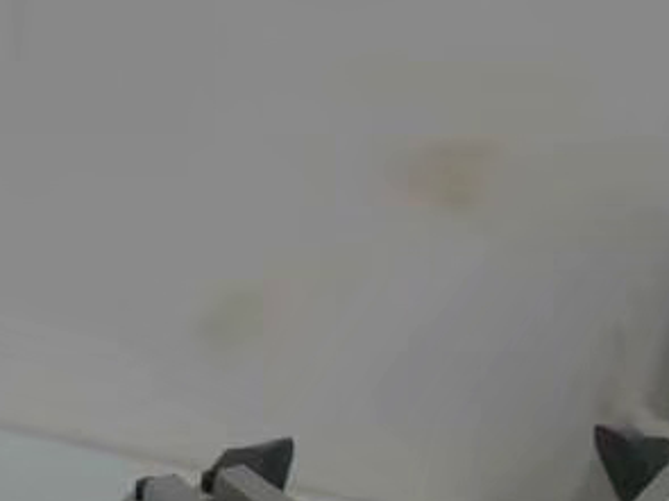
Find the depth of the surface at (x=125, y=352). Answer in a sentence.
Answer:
From the lens, the surface at (x=125, y=352) is about 67.8 cm away.
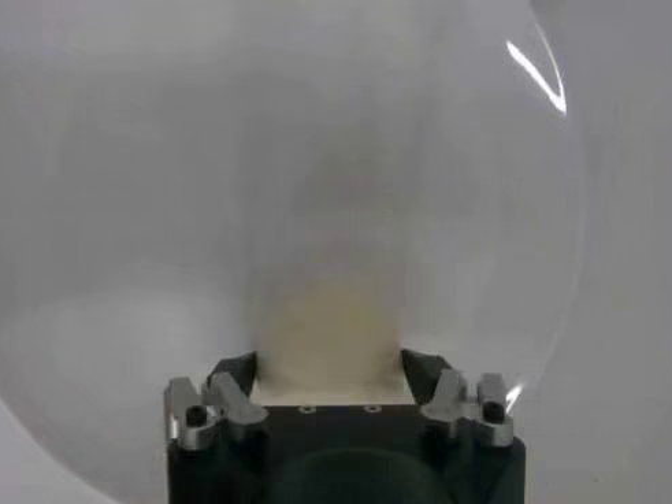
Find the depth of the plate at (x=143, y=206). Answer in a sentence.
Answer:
From the lens, the plate at (x=143, y=206) is about 20.3 cm away.
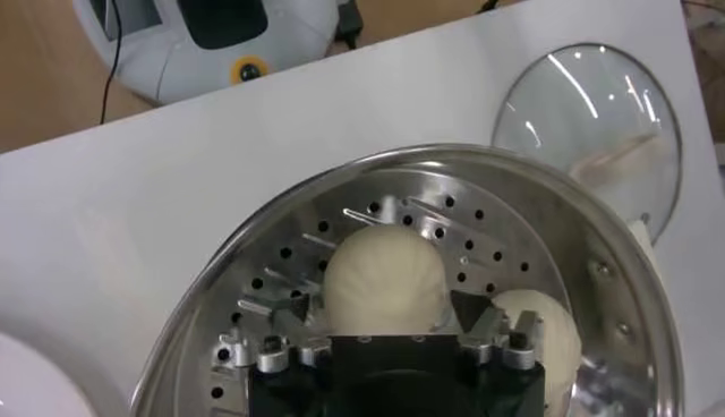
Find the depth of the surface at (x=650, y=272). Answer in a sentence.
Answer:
From the lens, the surface at (x=650, y=272) is about 20.7 cm away.
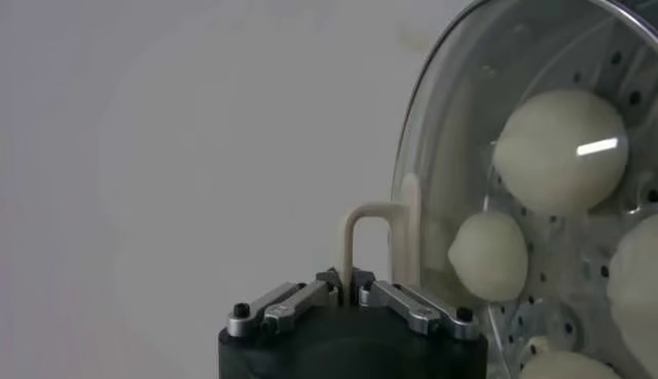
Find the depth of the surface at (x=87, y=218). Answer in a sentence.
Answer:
From the lens, the surface at (x=87, y=218) is about 48.2 cm away.
